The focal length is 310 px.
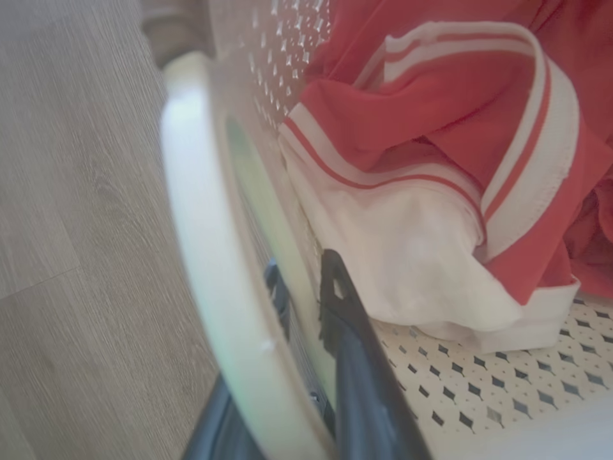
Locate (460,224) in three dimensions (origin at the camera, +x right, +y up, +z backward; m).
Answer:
(0.066, 0.002, -0.131)

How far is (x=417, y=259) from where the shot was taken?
0.14 metres

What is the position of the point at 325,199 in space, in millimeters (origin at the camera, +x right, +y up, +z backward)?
(10, 15, -154)

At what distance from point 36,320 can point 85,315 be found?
71 millimetres

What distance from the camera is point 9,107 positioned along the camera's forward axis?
0.41 meters

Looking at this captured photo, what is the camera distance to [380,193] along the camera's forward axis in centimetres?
15.0

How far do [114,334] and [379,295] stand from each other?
0.42m

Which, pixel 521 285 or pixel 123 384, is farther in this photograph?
pixel 123 384

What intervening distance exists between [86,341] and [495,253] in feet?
1.67

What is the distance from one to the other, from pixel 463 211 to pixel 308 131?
0.08m

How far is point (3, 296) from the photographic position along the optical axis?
426 millimetres

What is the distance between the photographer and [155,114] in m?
0.41

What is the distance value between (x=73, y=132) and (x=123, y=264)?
18.8 cm

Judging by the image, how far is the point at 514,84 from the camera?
104mm

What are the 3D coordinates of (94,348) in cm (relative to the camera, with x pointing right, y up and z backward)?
(-29.1, -16.2, -43.1)

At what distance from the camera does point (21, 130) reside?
412mm

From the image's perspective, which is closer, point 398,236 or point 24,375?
point 398,236

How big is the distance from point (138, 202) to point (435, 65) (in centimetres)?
41.1

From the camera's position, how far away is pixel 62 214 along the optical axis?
0.42m

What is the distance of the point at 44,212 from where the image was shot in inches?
16.46

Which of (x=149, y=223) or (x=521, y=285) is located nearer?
(x=521, y=285)
